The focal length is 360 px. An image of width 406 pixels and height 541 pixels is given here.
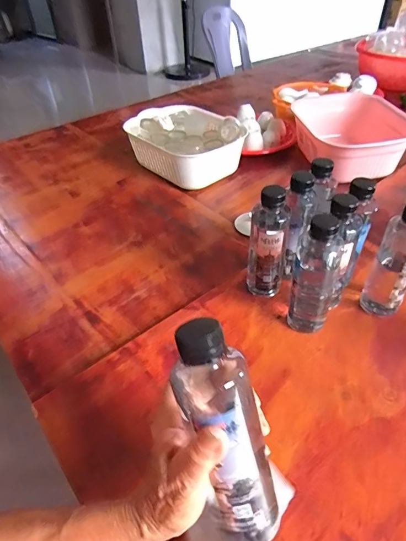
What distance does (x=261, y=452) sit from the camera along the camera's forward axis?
0.947ft

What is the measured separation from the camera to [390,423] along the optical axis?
41.7 cm

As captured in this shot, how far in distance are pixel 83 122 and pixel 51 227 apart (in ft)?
1.981

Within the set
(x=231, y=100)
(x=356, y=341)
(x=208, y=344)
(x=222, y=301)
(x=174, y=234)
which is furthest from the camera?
(x=231, y=100)

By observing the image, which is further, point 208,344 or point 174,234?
point 174,234

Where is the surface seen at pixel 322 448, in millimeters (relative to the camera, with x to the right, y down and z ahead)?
(133, 198, 401)

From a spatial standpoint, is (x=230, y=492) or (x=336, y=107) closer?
(x=230, y=492)

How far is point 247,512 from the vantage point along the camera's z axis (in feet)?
0.837

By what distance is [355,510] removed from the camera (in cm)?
35.8

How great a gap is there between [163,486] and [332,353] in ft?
1.030

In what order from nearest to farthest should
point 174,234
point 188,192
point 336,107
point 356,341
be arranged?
point 356,341 < point 174,234 < point 188,192 < point 336,107

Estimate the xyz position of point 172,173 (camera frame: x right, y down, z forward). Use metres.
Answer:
(-0.070, -0.228, 0.846)

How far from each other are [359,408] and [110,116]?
112.3 cm

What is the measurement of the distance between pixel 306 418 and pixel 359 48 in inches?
56.50

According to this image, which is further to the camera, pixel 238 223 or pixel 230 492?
pixel 238 223

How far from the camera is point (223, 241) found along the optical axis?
0.699 m

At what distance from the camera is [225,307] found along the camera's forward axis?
1.810 feet

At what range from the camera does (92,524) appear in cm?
26.9

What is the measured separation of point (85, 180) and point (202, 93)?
0.700 m

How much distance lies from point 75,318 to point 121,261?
146 mm

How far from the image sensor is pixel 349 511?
14.09 inches

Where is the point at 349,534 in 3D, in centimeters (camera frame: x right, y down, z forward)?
(14.0, 25.2, 34.4)

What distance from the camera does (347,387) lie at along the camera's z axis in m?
0.452
